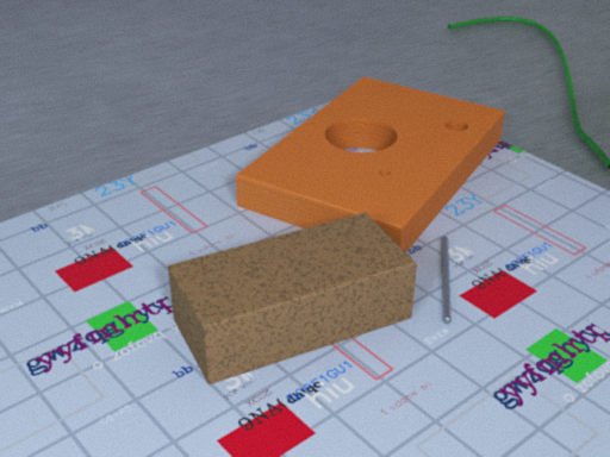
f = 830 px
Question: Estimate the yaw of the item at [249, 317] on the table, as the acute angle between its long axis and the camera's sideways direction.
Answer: 26°

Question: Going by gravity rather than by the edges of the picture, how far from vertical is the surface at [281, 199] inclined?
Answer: 0°

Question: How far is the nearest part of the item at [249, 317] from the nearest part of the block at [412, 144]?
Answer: 0.015 m

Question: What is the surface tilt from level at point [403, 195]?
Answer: 0°

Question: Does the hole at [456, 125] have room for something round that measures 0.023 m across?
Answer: no

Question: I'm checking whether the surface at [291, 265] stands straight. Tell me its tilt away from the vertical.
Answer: 90°

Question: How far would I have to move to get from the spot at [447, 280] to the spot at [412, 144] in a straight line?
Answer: 0.123 m

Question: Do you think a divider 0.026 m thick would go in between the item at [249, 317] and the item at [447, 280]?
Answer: no

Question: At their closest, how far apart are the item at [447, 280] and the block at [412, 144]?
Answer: 0.013 m

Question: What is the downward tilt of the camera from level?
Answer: 34°

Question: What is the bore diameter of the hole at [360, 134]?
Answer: 0.049 m

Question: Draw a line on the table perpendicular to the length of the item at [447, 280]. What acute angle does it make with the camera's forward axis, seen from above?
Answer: 83°

